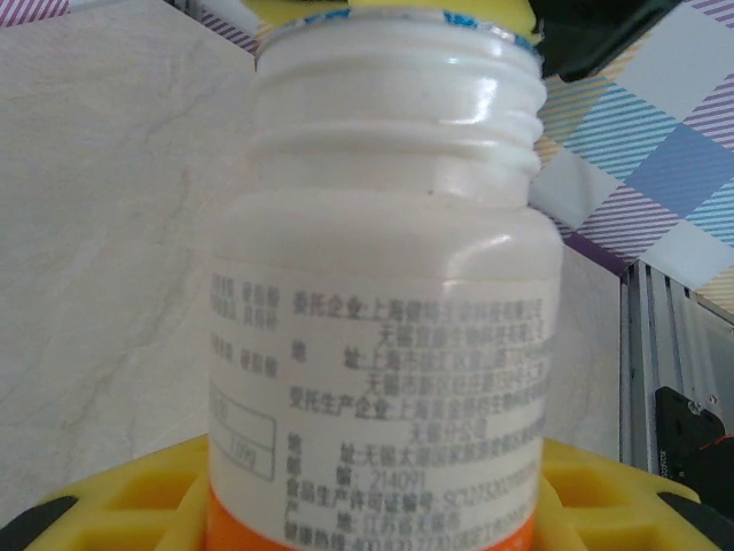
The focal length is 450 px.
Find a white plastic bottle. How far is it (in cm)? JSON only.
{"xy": [385, 281], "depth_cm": 4.7}
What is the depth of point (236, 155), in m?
0.450
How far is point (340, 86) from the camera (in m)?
0.051
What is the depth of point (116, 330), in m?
0.298
